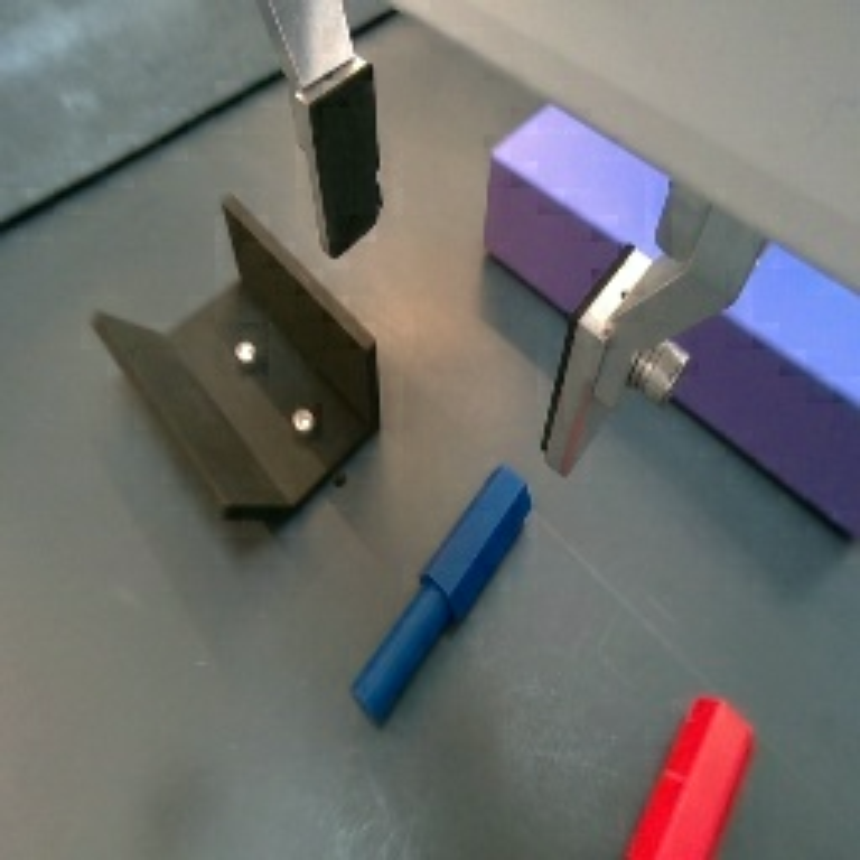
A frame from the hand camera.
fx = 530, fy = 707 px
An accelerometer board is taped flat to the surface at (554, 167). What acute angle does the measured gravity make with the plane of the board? 90°
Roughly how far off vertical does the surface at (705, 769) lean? 88°
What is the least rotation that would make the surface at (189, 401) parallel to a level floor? 51°
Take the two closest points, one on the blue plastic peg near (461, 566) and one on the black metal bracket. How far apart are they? 6 centimeters
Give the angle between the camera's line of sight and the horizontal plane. 53°
